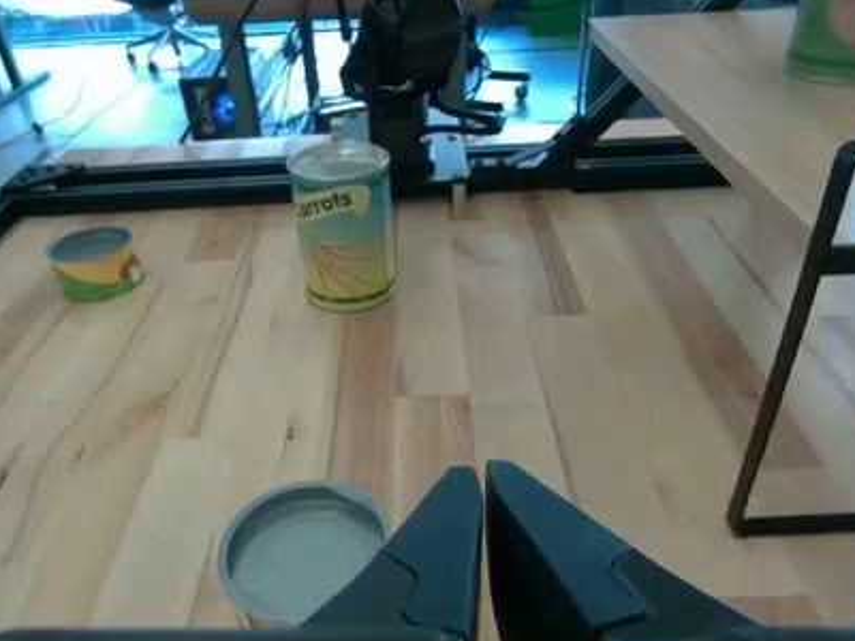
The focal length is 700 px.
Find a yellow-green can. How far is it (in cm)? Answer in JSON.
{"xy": [343, 186], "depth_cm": 43.6}
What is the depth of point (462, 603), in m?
0.06
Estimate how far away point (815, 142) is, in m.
0.31
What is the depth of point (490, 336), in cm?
45.7
